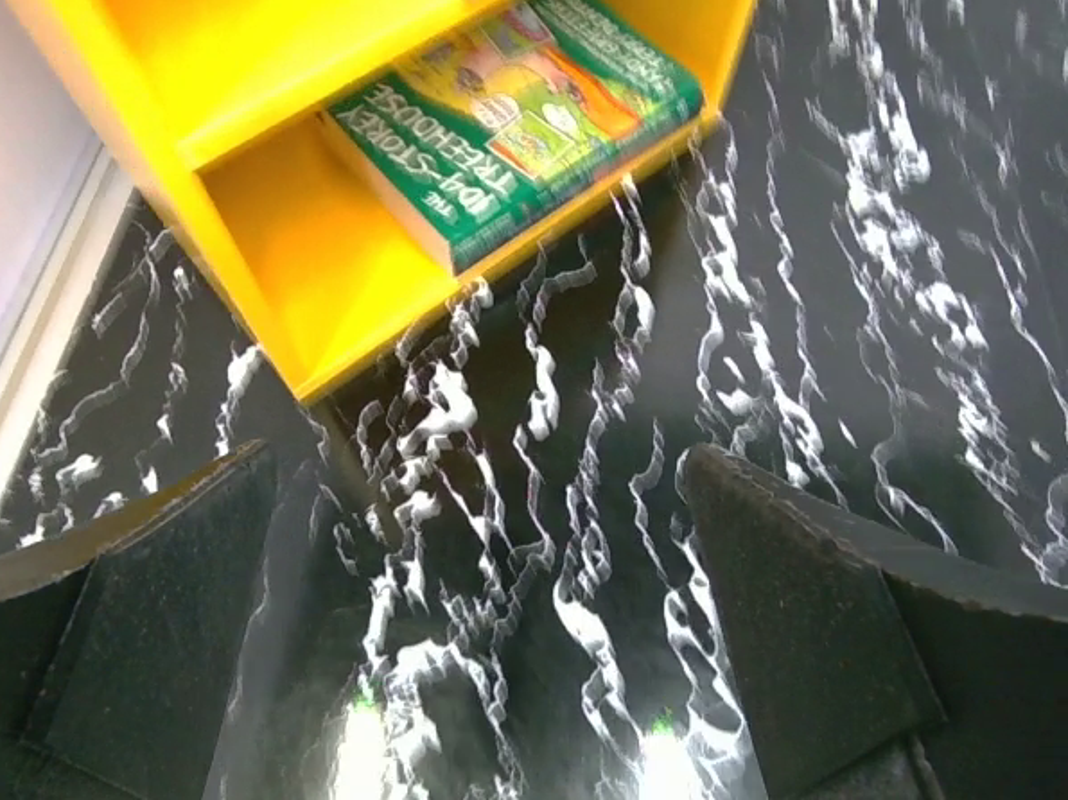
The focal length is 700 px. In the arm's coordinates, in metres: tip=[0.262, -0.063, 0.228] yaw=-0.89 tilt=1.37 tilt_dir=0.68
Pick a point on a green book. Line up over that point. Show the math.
Green book: pixel (487, 128)
Where the gripper would land: (501, 631)
Error right in the picture: about -0.009 m
Error up in the picture: about 0.272 m
Picture right, in the arm's axes = (cos(yaw), sin(yaw)) = (cos(-0.89), sin(-0.89)) = (0.629, -0.777)
Picture up, in the arm's axes = (-sin(yaw), cos(yaw)) = (0.777, 0.629)
Move = error right * picture right + error up * picture up = -0.009 * (0.629, -0.777) + 0.272 * (0.777, 0.629) = (0.206, 0.178) m
New position = tip + move = (0.262, -0.063) + (0.206, 0.178) = (0.468, 0.115) m
Distance to move = sqrt(0.206^2 + 0.178^2) = 0.272 m
Lined up already (within 0.02 m)? 0.272 >= 0.02, so no
